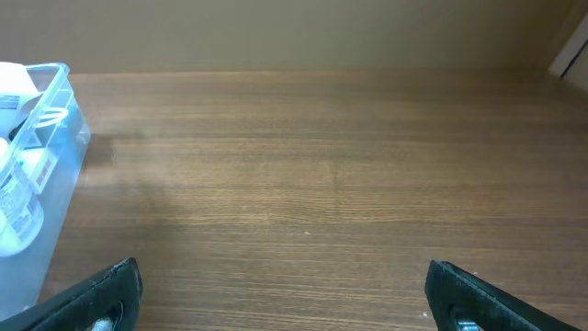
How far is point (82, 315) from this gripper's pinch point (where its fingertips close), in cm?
5.5

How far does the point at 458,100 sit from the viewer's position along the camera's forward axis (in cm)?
50.2

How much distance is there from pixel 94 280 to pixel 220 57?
0.565m

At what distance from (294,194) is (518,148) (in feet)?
1.041

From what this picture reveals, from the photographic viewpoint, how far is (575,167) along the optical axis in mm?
370

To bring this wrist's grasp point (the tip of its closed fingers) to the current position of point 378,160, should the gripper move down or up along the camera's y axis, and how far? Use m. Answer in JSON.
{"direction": "up", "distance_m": 0.040}

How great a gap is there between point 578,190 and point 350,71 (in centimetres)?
39.4

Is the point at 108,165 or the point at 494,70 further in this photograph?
the point at 494,70

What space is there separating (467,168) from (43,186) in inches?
18.45

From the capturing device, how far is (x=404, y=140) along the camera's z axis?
413 millimetres

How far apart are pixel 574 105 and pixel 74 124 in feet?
2.476

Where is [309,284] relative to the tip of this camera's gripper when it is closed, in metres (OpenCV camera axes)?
(0.015, 0.068, 0.159)

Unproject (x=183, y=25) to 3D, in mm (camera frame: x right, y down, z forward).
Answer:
(-197, -254, 541)

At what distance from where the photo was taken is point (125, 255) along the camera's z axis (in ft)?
0.901

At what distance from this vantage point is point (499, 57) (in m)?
0.589

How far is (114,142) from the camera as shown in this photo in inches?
16.12

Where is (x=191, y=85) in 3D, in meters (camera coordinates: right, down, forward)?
(-0.182, -0.143, 0.542)

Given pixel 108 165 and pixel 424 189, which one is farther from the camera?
pixel 108 165

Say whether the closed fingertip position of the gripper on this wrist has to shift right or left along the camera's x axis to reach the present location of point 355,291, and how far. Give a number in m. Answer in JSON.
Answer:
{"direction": "right", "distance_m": 0.054}

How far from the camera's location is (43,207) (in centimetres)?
28.3

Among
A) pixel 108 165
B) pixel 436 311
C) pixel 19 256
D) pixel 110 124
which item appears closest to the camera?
pixel 436 311

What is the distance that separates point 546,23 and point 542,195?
0.414 metres

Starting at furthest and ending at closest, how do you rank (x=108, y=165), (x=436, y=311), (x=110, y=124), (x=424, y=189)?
1. (x=110, y=124)
2. (x=108, y=165)
3. (x=424, y=189)
4. (x=436, y=311)

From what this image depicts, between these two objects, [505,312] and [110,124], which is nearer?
[505,312]

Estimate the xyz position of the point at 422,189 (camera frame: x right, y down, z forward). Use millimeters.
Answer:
(150, 29, 340)

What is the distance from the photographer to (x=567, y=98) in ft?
1.672

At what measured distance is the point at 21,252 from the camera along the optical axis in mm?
241
